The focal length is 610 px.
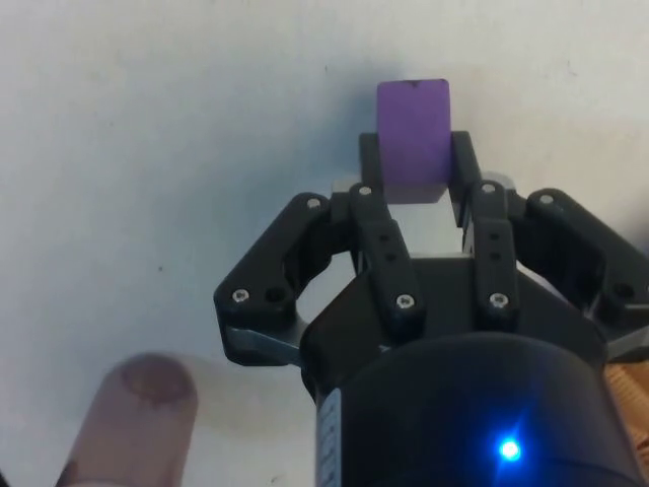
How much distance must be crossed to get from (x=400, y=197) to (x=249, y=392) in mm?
243

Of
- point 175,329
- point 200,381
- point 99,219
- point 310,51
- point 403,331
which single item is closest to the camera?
point 403,331

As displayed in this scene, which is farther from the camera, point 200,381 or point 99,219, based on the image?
point 200,381

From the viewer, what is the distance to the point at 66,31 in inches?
10.90

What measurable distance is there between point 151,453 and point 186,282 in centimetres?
9.8

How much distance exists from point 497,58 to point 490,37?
0.034 feet

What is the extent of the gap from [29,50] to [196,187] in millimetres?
97

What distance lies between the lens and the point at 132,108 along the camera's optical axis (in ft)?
0.98

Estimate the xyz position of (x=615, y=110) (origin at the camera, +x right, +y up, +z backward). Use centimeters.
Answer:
(13.4, 6.7, -29.0)

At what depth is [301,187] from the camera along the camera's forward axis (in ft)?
1.06

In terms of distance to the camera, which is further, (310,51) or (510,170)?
(510,170)

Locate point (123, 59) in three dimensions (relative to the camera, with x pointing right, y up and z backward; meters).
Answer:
(-0.093, 0.089, -0.284)

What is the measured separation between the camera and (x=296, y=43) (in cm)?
27.5

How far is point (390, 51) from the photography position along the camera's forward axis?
0.28m

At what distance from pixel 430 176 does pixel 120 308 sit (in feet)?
0.79

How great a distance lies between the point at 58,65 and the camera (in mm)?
287

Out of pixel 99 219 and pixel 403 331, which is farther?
pixel 99 219

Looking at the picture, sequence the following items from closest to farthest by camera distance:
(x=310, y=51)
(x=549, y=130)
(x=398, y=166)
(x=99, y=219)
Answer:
(x=398, y=166) → (x=310, y=51) → (x=549, y=130) → (x=99, y=219)

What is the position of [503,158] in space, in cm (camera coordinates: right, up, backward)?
(8.8, 4.7, -30.8)

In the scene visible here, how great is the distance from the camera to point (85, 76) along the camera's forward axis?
0.950 feet

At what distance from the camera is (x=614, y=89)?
284mm

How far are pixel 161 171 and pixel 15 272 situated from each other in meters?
0.12

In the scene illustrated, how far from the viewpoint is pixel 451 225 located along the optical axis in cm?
33.4
